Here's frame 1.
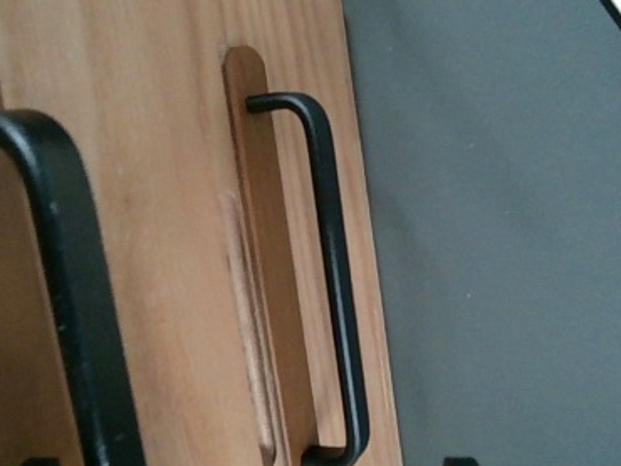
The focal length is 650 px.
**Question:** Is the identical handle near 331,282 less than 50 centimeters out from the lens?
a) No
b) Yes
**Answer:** b

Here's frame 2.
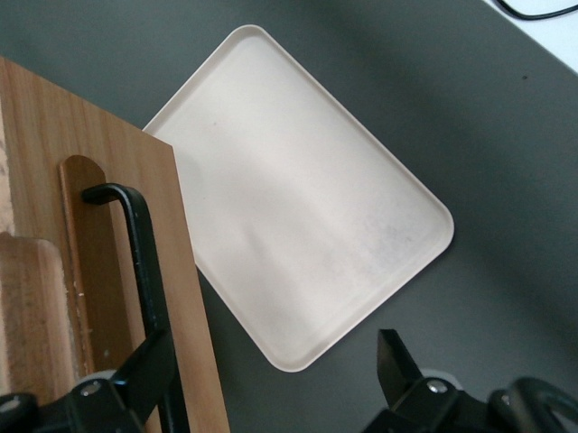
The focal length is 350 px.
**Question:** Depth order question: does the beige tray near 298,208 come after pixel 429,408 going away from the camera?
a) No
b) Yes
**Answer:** b

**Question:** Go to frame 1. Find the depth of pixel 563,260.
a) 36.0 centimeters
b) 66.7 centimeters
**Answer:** a

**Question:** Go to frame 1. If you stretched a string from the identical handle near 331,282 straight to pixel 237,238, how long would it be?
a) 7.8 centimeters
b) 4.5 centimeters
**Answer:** b

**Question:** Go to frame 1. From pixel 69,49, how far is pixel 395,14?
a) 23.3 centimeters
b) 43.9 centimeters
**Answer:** a

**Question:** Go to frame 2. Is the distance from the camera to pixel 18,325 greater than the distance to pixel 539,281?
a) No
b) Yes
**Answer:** a

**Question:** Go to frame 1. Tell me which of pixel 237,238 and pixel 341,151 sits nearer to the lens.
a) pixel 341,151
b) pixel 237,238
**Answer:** b

